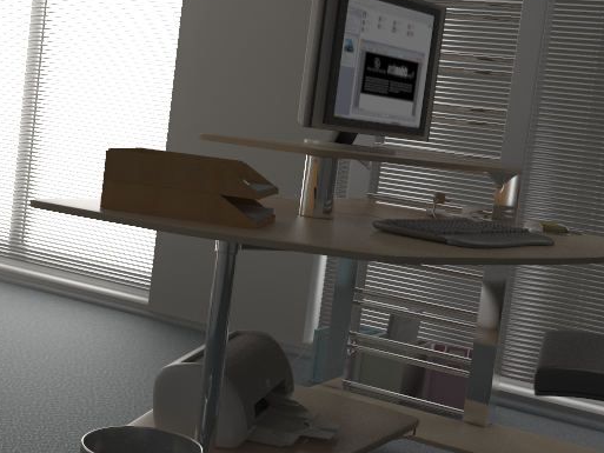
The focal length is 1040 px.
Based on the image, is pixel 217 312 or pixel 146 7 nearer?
pixel 217 312

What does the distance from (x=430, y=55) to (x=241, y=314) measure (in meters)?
1.89

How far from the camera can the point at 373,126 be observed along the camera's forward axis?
8.91ft

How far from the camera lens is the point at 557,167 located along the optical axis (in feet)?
12.6

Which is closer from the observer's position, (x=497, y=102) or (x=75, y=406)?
(x=75, y=406)

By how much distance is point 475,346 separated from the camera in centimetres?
305

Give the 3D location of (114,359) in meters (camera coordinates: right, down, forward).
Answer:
(-0.69, 0.49, 3.82)

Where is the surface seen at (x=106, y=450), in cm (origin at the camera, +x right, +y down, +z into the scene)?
(-35, 40, 184)

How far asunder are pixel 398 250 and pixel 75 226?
10.7ft

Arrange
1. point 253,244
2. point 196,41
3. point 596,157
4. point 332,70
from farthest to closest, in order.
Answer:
point 196,41, point 596,157, point 332,70, point 253,244

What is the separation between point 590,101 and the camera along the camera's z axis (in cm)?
379

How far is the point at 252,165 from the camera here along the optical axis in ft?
14.4

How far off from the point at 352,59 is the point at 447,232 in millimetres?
629

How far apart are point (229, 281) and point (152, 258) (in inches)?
118

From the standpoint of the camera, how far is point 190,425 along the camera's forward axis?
207 centimetres

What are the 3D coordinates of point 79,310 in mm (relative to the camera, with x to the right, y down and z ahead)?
(-992, 372, 4626)

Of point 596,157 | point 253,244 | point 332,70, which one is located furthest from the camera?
point 596,157

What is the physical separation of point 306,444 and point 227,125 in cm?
246

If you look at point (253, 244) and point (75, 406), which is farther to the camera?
point (75, 406)

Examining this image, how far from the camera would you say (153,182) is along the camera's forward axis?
1.99 metres

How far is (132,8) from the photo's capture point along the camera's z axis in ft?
15.6

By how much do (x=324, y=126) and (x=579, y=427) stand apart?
5.72 feet

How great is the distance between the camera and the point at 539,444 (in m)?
2.93
